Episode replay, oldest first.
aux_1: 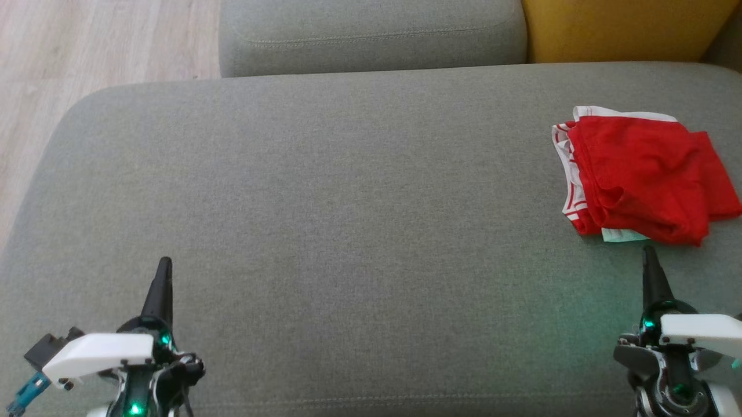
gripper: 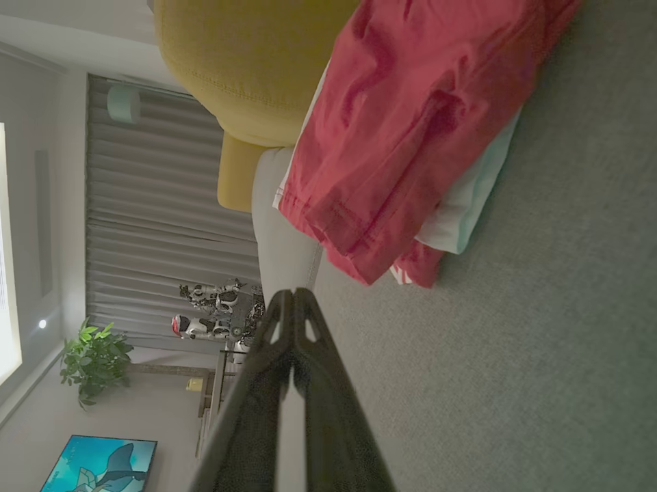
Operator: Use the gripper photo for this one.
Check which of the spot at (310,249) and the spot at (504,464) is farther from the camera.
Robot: the spot at (310,249)
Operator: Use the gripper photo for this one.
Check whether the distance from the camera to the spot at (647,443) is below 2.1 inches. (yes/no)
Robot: no
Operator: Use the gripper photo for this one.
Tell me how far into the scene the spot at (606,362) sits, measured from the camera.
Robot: 4.9 inches
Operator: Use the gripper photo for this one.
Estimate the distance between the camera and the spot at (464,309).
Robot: 7.3 inches
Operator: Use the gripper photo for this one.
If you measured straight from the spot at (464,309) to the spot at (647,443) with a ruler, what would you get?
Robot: 3.4 inches
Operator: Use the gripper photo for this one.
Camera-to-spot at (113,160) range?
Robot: 132.3 inches
